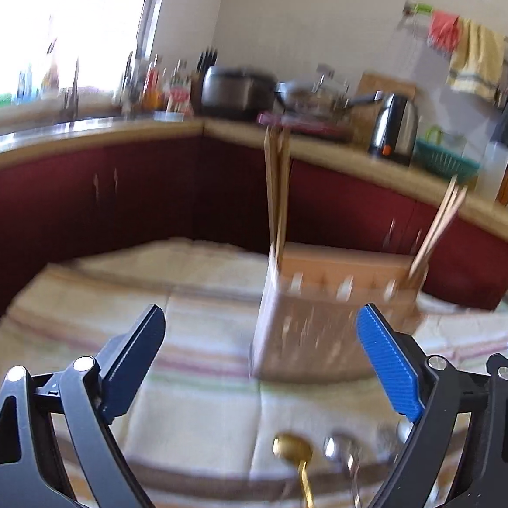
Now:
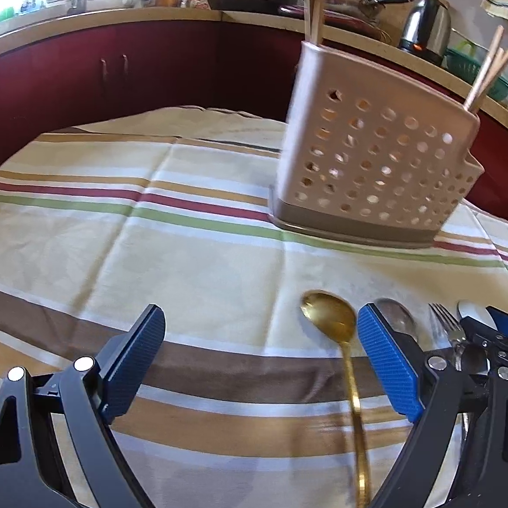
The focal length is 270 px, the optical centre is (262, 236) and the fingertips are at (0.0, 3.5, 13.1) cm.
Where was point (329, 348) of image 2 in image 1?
[292, 469]
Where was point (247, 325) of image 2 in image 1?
[235, 458]
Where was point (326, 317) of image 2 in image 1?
[290, 450]
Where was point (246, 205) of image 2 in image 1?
[231, 366]
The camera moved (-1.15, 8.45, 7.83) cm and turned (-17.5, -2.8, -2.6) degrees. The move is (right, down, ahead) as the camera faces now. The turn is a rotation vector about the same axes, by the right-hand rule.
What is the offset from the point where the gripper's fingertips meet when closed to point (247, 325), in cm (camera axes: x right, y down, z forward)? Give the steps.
In image 1: (235, 458)
Lens distortion: too large to triangulate
Depth ~ 16.2 cm
Right of the camera ~ -0.9 cm
Down from the camera ~ 5.6 cm
From the fingertips = (right, down, depth) - fingertips = (-0.9, 5.6, 16.2) - (0.0, 3.5, 13.1) = (-0.9, 2.1, 3.1) cm
Would closing now pinch that exact spot? no
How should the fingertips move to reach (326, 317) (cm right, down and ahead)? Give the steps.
In image 1: (290, 450)
Lens distortion: too large to triangulate
Depth ~ 16.8 cm
Right of the camera ~ 4.2 cm
Down from the camera ~ 5.4 cm
From the fingertips = (right, down, depth) - fingertips = (4.2, 5.4, 16.8) - (0.0, 3.5, 13.1) = (4.2, 1.9, 3.7) cm
Would closing now pinch that exact spot? no
